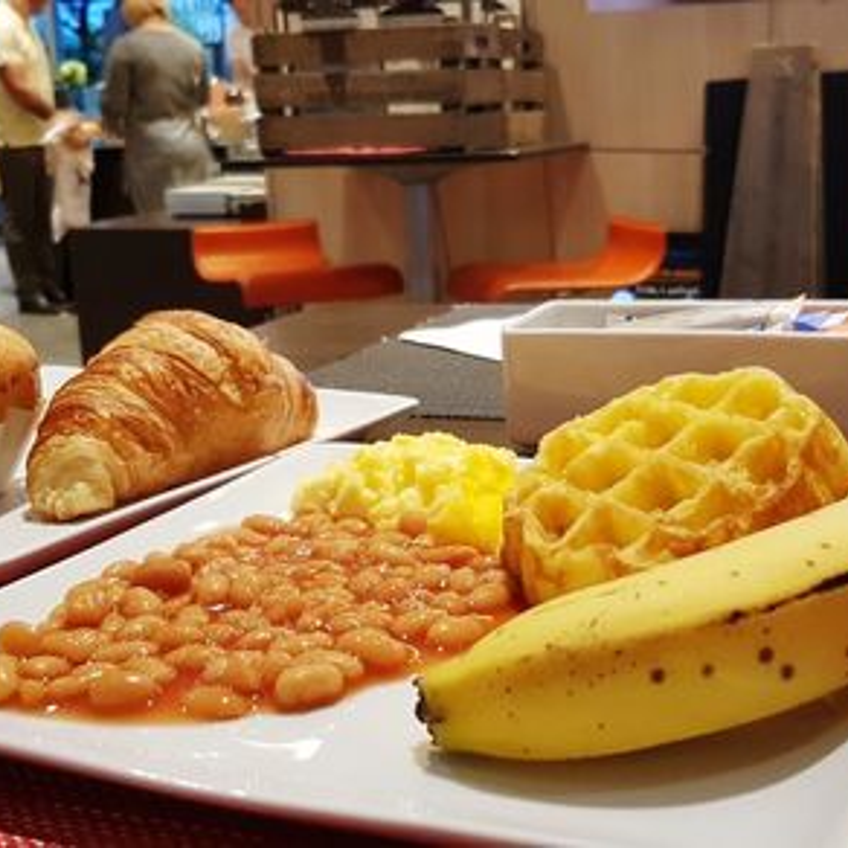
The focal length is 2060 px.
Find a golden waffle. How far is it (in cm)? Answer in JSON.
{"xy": [669, 477], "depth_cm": 57.4}
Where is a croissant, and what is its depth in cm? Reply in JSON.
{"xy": [164, 413], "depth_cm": 71.8}
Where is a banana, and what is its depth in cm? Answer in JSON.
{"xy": [730, 625], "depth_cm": 48.5}
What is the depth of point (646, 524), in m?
0.563
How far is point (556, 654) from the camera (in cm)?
48.8
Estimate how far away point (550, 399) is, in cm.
77.1
